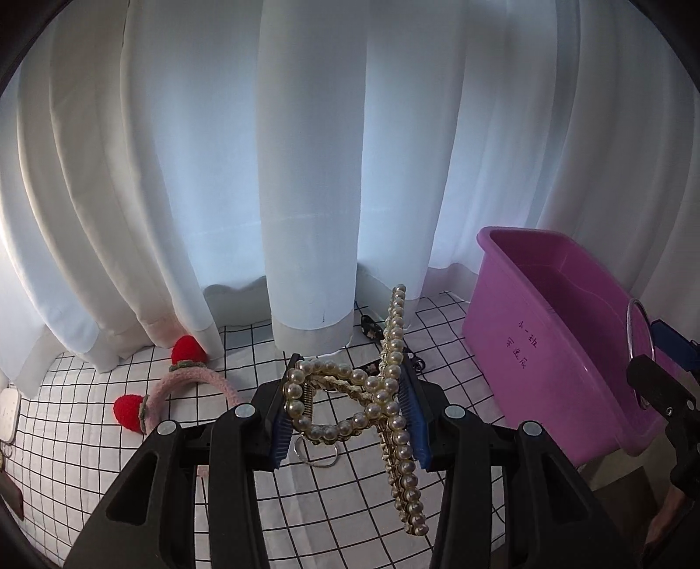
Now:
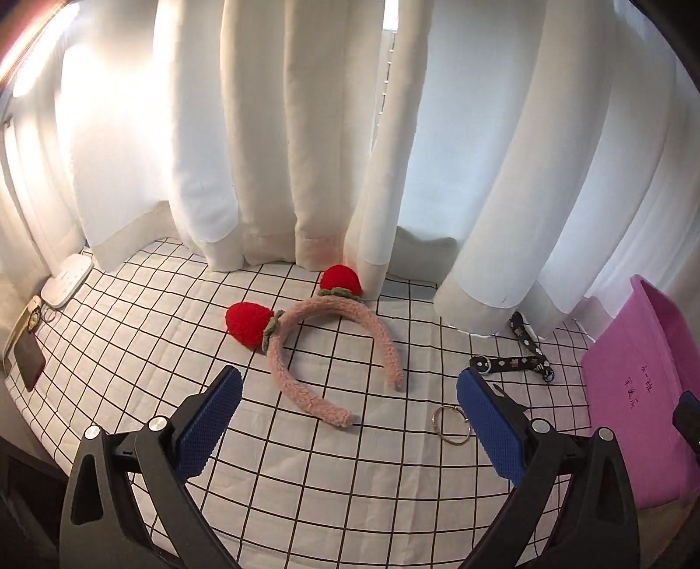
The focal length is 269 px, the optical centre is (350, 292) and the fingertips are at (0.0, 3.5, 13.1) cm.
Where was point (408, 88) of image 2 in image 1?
[140, 179]
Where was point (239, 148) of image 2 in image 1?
[68, 273]
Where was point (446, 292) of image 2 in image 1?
[274, 328]
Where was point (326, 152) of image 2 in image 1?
[125, 251]
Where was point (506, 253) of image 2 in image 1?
[293, 276]
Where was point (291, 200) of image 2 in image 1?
[122, 298]
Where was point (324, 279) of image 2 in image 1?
[174, 354]
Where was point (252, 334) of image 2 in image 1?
[134, 421]
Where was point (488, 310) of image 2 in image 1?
[315, 333]
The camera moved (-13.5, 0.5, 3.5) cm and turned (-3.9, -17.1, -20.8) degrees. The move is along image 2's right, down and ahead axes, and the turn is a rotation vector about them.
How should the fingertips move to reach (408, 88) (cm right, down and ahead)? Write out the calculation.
Match in image 1: (140, 179)
Lens distortion: too large to triangulate
Depth ~ 17.9 cm
Right of the camera ~ 5.0 cm
Down from the camera ~ -17.7 cm
Offset = (right, down, depth) - fingertips = (5.0, -17.7, 17.9) - (0.0, 3.5, 13.1) = (5.0, -21.2, 4.8) cm
Between the fingers? no
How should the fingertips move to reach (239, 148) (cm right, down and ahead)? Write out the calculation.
Match in image 1: (68, 273)
Lens distortion: too large to triangulate
Depth ~ 25.7 cm
Right of the camera ~ -12.8 cm
Down from the camera ~ -16.6 cm
Offset = (right, down, depth) - fingertips = (-12.8, -16.6, 25.7) - (0.0, 3.5, 13.1) = (-12.8, -20.1, 12.6) cm
Between the fingers? no
